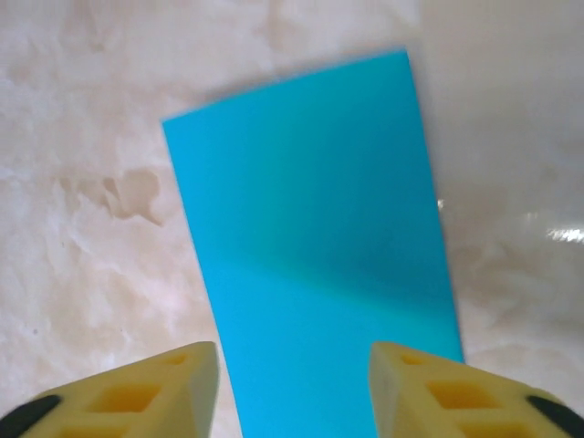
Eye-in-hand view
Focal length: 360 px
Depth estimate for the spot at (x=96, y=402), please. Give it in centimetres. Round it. roughly 6 cm
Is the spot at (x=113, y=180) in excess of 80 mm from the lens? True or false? true
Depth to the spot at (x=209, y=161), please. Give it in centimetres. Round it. roughly 15 cm
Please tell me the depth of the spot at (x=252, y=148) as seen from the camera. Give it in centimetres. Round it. roughly 15 cm
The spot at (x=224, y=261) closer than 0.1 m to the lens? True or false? false
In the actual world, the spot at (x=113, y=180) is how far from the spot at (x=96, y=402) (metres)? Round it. roughly 0.14 m
